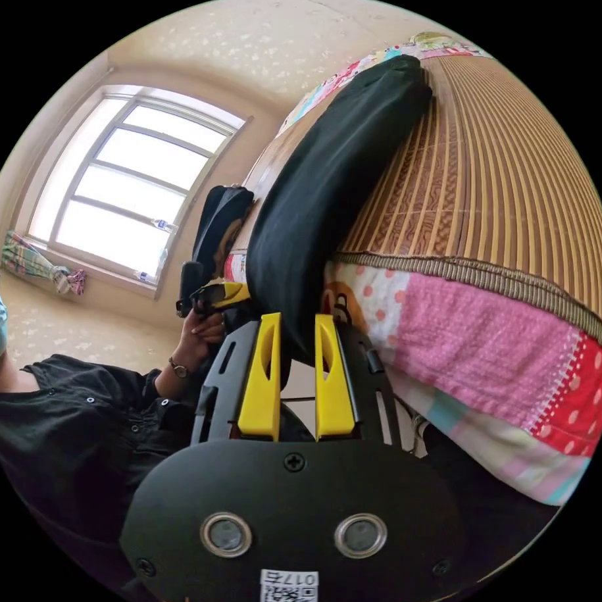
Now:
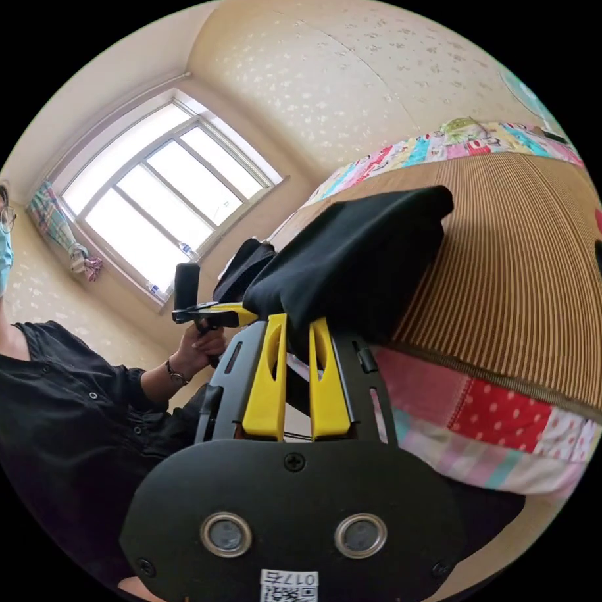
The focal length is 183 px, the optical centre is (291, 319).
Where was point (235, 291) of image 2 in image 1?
[211, 245]
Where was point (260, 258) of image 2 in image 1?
[226, 201]
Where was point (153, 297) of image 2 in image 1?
[145, 284]
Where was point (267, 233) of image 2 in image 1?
[240, 179]
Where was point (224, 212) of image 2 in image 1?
[193, 174]
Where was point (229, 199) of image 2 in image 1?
[195, 160]
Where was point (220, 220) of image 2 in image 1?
[189, 183]
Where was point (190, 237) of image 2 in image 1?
[163, 211]
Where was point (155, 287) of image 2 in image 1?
[144, 274]
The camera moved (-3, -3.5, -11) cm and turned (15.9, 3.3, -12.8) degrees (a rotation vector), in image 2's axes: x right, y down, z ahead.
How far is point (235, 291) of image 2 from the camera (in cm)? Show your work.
Same point in image 1: (211, 245)
Lens distortion: too large to triangulate
Estimated depth ≈ 67.4 cm
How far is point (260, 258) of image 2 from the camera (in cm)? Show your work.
Same point in image 1: (226, 201)
Lens distortion: too large to triangulate
Estimated depth ≈ 64.9 cm
